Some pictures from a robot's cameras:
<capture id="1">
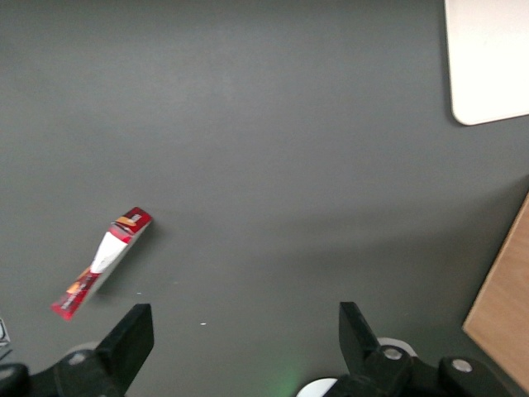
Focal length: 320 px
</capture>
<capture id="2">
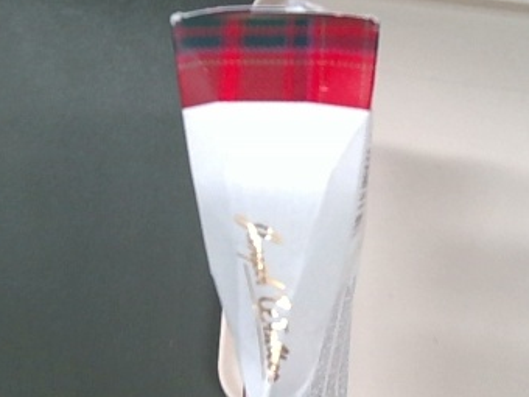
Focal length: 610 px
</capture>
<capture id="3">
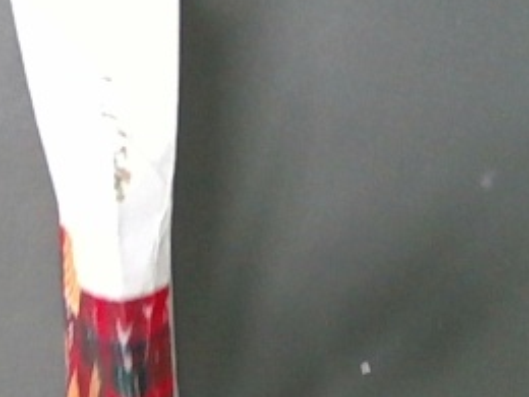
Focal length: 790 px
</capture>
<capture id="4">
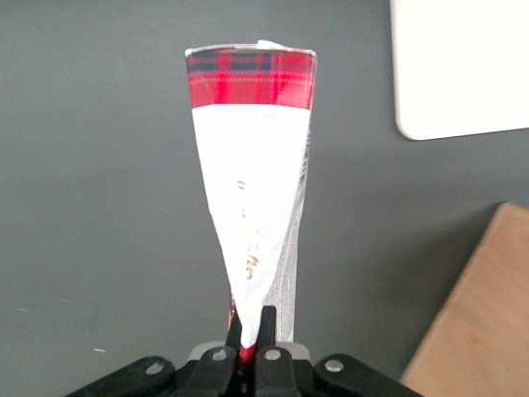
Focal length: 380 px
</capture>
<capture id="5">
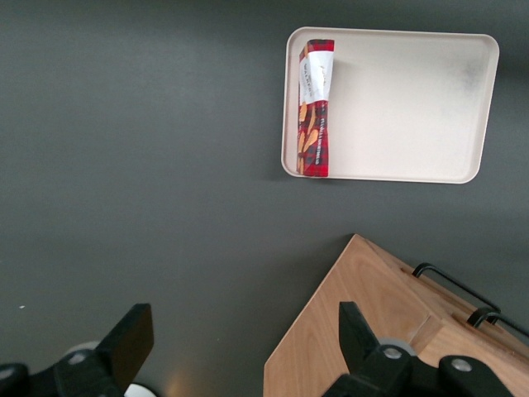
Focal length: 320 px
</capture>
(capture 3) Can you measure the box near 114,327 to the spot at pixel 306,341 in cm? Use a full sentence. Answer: As the crow flies, the box near 114,327 to the spot at pixel 306,341 is 13.1cm.
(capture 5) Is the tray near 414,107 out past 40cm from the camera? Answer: Yes.
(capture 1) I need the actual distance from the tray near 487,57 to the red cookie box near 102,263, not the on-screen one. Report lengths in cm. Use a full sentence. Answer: The tray near 487,57 and the red cookie box near 102,263 sit about 76.1cm from each other.
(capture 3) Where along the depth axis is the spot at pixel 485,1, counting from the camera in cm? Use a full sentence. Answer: From where the picture was taken, the spot at pixel 485,1 is about 29.4cm away.
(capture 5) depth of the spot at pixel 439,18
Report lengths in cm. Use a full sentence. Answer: Seen from the camera, the spot at pixel 439,18 lies at a depth of 56.0cm.
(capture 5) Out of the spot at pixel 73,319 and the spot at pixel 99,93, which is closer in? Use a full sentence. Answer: Measured from the camera, the closer of the spot at pixel 73,319 and the spot at pixel 99,93 is the spot at pixel 99,93.
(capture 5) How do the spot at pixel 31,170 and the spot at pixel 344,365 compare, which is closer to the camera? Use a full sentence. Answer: Looking at the spot at pixel 31,170 and the spot at pixel 344,365, the camera sits closer to the spot at pixel 344,365.
